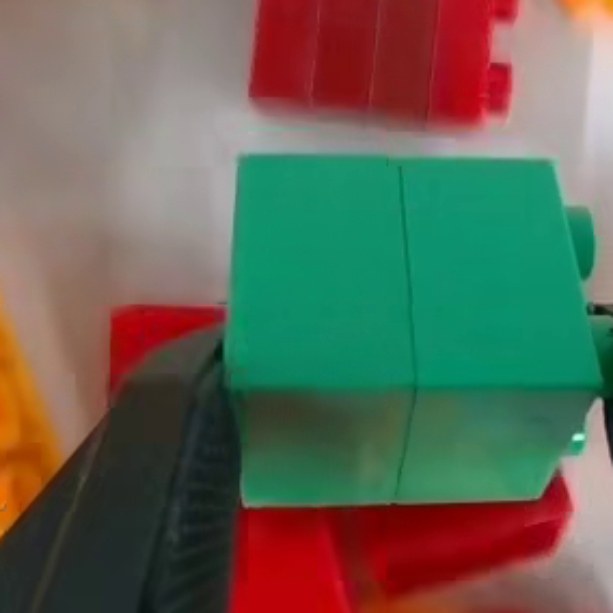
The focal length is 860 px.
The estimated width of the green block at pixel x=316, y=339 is 0.8 inches.
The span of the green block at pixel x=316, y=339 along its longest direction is 1.8 inches.
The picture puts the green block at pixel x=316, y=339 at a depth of 3.6 inches.
